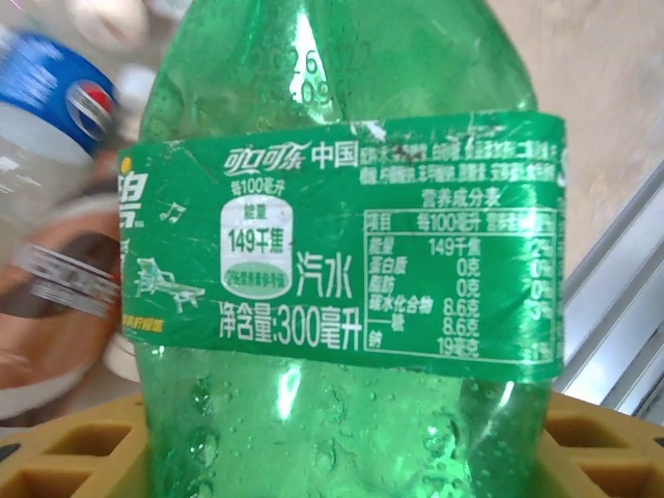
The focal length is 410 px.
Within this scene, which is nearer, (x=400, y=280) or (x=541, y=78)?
(x=400, y=280)

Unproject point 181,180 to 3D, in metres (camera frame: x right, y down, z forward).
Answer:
(-0.024, -0.011, 0.065)

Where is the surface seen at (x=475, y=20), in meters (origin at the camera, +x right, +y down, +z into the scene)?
(0.024, -0.036, 0.064)

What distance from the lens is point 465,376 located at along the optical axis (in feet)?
0.178

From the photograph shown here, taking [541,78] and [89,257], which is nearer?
[89,257]

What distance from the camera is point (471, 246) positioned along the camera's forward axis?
54mm

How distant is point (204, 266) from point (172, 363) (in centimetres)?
1.8

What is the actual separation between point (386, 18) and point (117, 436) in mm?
84

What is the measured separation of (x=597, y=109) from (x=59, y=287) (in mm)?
325

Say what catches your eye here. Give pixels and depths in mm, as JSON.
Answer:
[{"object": "blurred blue-labelled bottle", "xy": [52, 104], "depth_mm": 195}]

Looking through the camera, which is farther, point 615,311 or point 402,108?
point 615,311

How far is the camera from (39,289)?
0.584ft

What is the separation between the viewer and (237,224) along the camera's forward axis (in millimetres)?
62

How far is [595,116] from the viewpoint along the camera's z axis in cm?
25.9

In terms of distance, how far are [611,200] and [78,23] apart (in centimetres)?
31.4

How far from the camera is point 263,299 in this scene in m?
0.061

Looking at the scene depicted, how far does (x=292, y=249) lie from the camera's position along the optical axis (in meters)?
0.060

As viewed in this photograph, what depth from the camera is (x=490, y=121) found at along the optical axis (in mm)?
53
